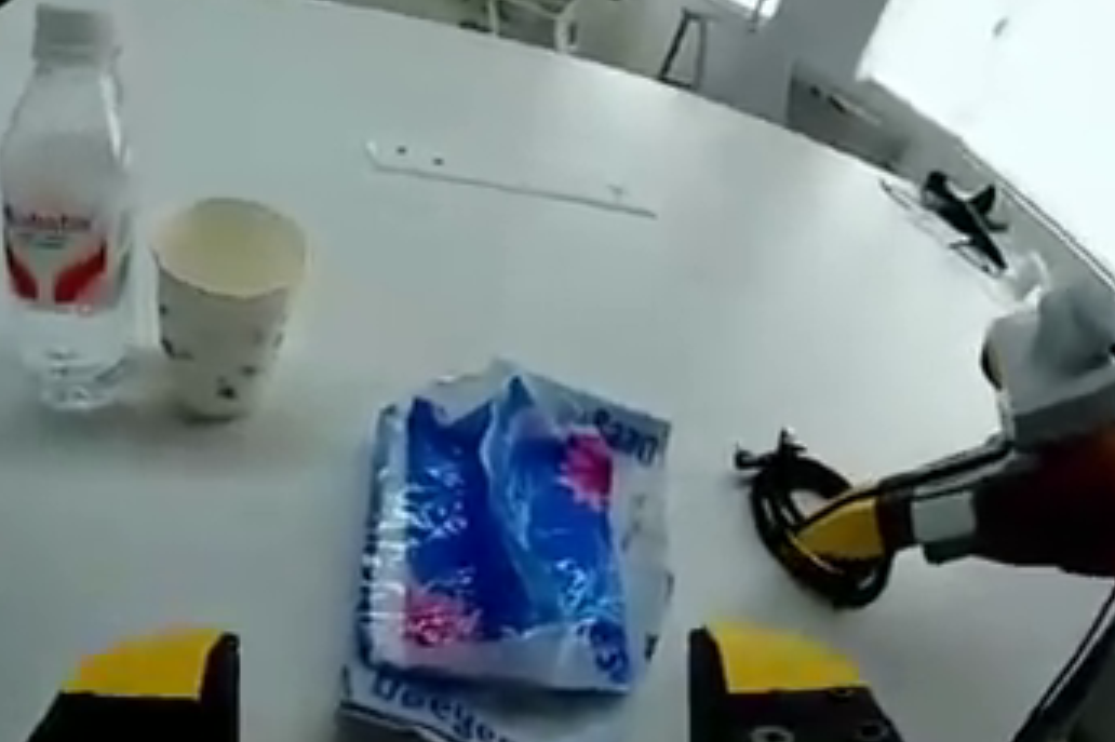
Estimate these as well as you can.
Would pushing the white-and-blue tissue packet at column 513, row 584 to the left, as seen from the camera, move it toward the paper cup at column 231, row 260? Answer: yes
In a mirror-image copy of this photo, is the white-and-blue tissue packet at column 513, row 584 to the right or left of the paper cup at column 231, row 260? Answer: left
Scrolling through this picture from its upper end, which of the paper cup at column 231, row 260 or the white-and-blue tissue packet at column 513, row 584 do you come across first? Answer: the paper cup
